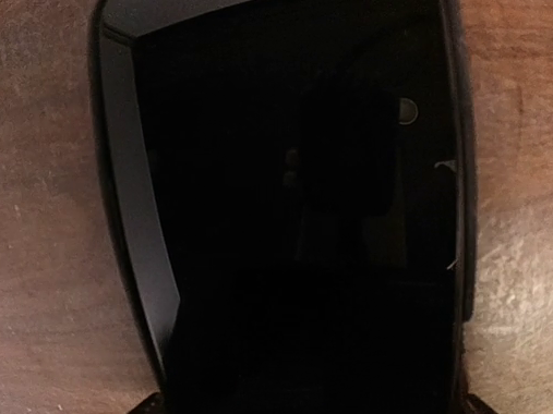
I need to know which is nearer the camera, the point at (x=79, y=404) or the point at (x=453, y=355). point at (x=453, y=355)
Please report the distance between the lens and the point at (x=9, y=245). Answer in cm. 10.2
Need the farther of the point at (x=362, y=16) and the point at (x=179, y=289) from the camera. point at (x=179, y=289)
How far is the point at (x=440, y=197) from me, looking through this camera (cm)? 7.3
